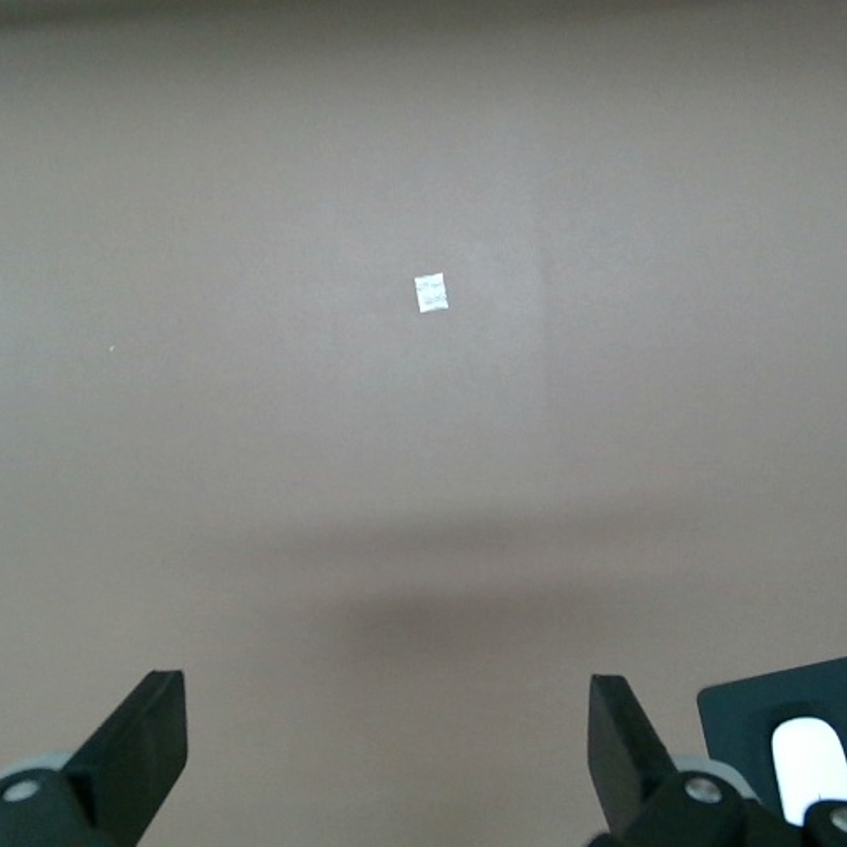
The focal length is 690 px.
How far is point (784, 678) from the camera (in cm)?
58.2
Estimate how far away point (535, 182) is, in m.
0.56
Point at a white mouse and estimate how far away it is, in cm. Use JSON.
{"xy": [809, 757], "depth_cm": 56.8}
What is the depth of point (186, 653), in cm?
60.1
